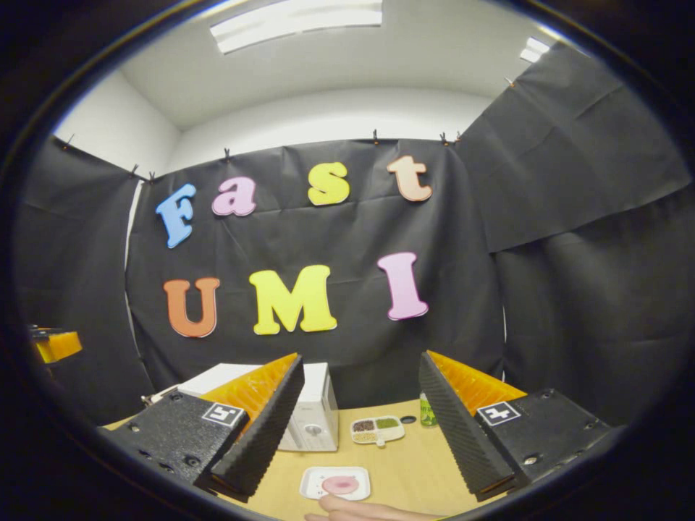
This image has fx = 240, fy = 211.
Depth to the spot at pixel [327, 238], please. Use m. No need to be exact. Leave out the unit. 0.94
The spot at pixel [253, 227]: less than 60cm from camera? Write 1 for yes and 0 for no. 0
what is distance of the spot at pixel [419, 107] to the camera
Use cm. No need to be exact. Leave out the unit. 118
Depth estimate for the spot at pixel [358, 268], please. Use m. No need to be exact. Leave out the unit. 0.91
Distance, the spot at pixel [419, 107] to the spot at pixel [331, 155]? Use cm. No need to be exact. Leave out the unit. 84
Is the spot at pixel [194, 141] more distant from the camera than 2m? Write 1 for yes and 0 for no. 0
